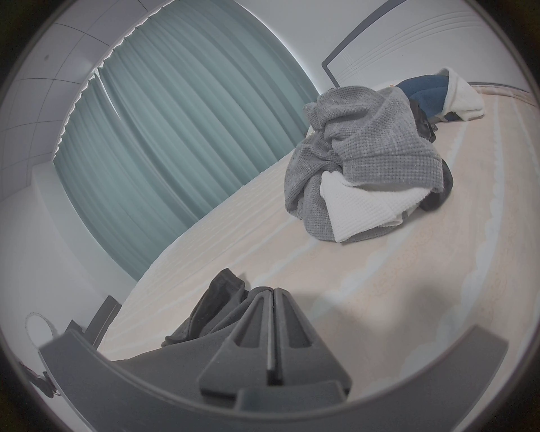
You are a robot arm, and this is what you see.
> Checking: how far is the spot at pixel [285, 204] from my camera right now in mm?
248 millimetres
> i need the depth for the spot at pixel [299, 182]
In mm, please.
207 millimetres
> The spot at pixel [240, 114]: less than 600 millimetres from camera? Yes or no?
no
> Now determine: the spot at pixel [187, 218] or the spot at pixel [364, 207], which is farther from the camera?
the spot at pixel [187, 218]
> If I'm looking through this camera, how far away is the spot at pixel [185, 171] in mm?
1217 millimetres
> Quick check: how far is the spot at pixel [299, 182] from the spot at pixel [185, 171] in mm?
1360 millimetres
